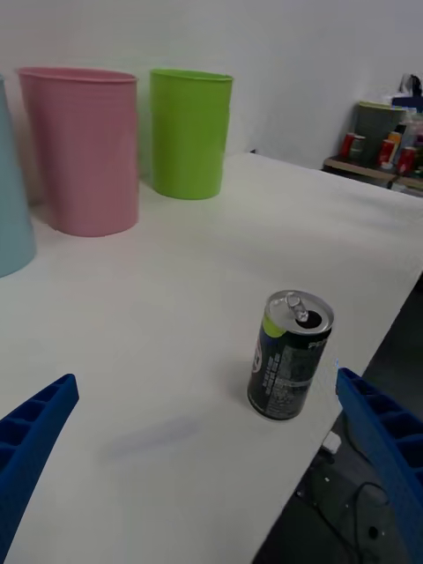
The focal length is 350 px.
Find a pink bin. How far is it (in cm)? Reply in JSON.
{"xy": [83, 149], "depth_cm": 48.0}
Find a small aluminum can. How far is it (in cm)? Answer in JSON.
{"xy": [290, 356], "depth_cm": 25.5}
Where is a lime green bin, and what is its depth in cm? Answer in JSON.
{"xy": [186, 132], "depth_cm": 64.7}
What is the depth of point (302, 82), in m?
1.136
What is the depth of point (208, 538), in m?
0.221
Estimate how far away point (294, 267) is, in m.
0.519
